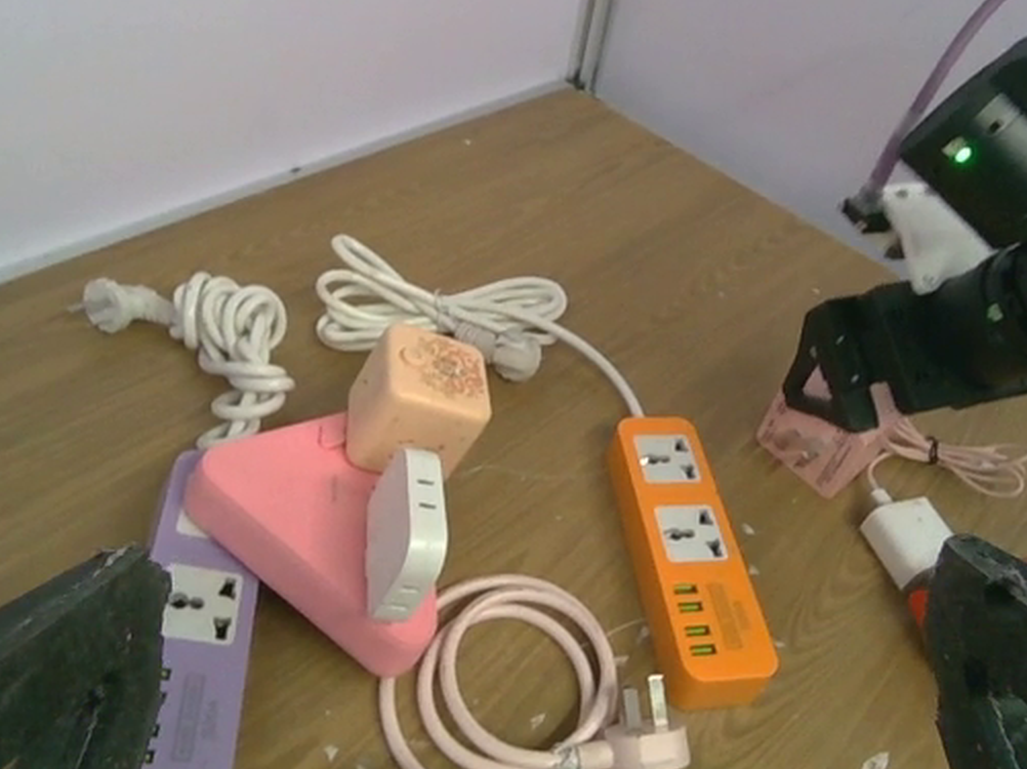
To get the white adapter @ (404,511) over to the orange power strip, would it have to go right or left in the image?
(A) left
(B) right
B
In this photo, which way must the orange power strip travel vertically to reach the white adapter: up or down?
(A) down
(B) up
B
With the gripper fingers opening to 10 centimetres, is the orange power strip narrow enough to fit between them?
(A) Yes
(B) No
A
